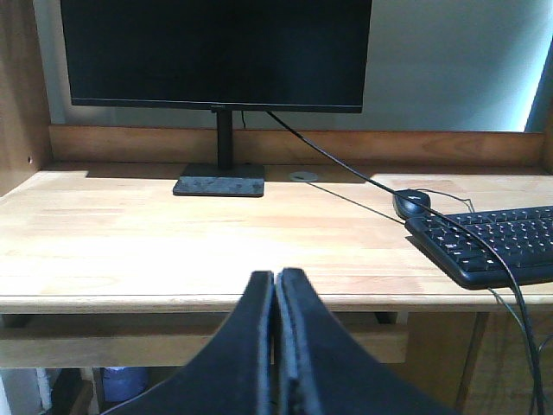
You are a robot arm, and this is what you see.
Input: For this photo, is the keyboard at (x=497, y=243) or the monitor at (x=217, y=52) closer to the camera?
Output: The keyboard.
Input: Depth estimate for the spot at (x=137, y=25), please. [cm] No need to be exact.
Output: 75 cm.
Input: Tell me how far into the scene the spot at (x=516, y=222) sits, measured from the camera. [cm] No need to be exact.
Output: 66 cm.
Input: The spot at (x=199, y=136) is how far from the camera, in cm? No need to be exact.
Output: 97 cm.
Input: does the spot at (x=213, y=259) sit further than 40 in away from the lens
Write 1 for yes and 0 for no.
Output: 0
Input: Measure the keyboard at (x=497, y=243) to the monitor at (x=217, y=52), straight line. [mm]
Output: 551 mm.
